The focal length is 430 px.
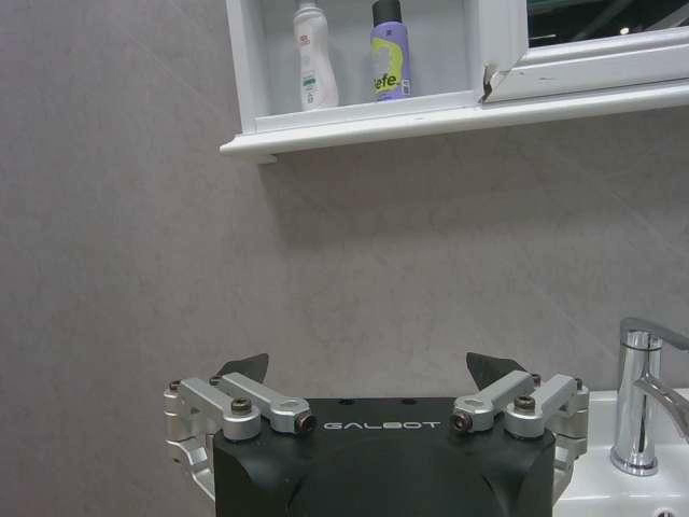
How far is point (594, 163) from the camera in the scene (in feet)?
1.80

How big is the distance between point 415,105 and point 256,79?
0.647ft

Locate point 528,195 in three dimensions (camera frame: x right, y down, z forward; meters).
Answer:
(0.244, -0.092, 0.564)

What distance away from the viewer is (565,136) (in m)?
0.55

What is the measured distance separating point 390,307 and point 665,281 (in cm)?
37.1

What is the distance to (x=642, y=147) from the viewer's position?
21.21 inches

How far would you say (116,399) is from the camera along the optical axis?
691 mm

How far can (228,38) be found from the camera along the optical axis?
58.1 centimetres

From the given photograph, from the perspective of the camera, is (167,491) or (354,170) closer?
(354,170)

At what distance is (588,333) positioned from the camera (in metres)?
0.58

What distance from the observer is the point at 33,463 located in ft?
2.40

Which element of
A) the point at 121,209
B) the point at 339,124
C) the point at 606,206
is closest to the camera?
the point at 339,124

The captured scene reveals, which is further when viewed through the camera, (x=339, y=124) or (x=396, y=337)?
(x=396, y=337)

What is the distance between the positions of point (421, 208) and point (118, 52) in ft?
1.60

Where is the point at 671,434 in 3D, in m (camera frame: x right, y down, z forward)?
(0.435, 0.228, 0.560)

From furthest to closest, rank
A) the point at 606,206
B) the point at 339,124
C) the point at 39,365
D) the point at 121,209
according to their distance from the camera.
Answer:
the point at 39,365 → the point at 121,209 → the point at 606,206 → the point at 339,124

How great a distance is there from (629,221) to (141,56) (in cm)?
71.2

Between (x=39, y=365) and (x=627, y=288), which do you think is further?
(x=39, y=365)

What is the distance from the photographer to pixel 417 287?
1.971 feet

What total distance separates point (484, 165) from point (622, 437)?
1.269 ft

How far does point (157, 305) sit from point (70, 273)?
0.15 metres

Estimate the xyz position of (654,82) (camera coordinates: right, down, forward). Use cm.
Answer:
(31.9, -18.9, 43.3)

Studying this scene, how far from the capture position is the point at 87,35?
0.60 m
